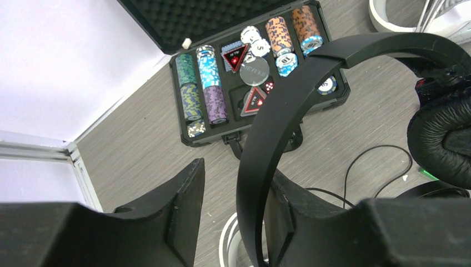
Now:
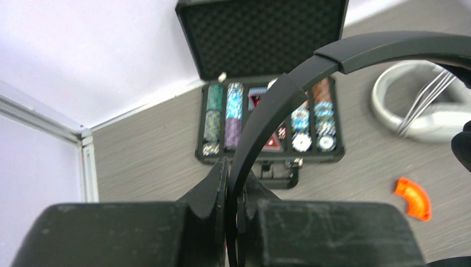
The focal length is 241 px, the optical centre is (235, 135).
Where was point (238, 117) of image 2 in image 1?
[216, 83]
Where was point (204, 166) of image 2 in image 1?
[197, 149]
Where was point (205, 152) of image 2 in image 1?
[191, 134]
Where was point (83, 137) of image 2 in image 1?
[70, 152]
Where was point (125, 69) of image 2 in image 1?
[77, 68]
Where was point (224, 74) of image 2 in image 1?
[187, 39]
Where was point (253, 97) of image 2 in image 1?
[228, 55]
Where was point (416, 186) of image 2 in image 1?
hidden
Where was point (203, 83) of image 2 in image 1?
[170, 57]
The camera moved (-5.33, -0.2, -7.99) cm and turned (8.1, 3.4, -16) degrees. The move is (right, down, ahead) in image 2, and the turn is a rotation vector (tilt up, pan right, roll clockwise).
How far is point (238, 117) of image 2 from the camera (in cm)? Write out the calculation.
Match in image 1: (216, 83)
Lens distortion: small
Corrected for the turn = (216, 83) rotated by (-8.1, -3.4, 16) degrees = (212, 112)
Shift in x = 212 - 238 = -26 px
Pixels from centre = 212 - 235 = -23 px
Depth = (focal length * move right - pixels from centre * move ahead) / shift = (241 * (-5.33) - (-23) * (-7.99)) / (-26) = (-1284.53 - 183.77) / (-26) = -1468.3 / (-26) = 56.5 cm
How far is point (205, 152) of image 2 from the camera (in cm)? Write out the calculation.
Match in image 1: (191, 134)
Lens distortion: small
Corrected for the turn = (191, 134) rotated by (-8.1, -3.4, 16) degrees = (173, 154)
Shift in x = 173 - 205 = -32 px
Pixels from centre = 173 - 235 = -62 px
Depth = (focal length * move right - pixels from centre * move ahead) / shift = (241 * (-5.33) - (-62) * (-7.99)) / (-32) = (-1284.53 - 495.38) / (-32) = -1779.91 / (-32) = 55.6 cm
